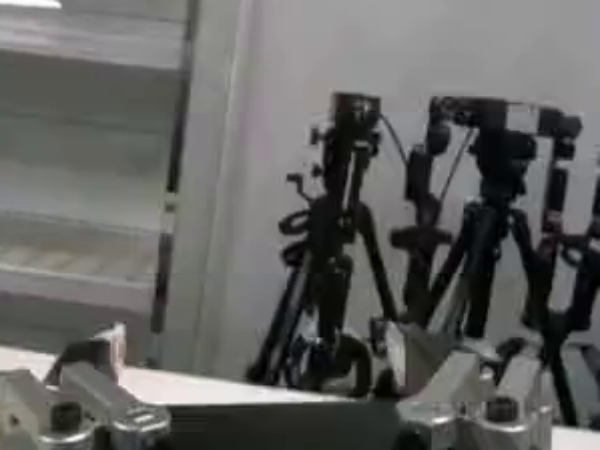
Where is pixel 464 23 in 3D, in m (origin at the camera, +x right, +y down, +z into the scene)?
(0.363, -0.450, 1.500)

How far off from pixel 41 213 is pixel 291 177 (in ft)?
1.782

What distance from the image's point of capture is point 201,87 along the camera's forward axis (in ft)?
2.816

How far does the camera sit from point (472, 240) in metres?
1.147

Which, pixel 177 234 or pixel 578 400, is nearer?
pixel 177 234

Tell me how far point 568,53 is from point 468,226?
618mm

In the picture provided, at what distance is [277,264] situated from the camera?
1501 mm

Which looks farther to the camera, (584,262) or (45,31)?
(584,262)

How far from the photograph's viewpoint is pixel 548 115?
3.764 ft

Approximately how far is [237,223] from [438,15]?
64.5cm

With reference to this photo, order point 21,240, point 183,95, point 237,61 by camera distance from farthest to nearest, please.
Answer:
point 237,61 > point 21,240 > point 183,95

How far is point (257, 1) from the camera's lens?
1455mm

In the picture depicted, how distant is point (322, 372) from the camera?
3.341ft

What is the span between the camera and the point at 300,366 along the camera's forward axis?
1.056 metres

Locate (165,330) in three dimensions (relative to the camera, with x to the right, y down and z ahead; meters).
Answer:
(-0.185, 0.143, 0.902)

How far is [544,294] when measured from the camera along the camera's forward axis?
122.2cm

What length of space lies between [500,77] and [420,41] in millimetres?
199

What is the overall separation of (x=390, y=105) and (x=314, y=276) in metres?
0.613

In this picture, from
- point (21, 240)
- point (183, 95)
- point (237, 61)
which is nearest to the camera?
point (183, 95)

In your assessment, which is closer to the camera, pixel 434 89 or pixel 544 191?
pixel 544 191

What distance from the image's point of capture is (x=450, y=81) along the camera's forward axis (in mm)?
1514

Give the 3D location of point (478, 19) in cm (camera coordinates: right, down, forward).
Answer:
(39.5, -45.9, 150.1)

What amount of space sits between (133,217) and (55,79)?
326mm
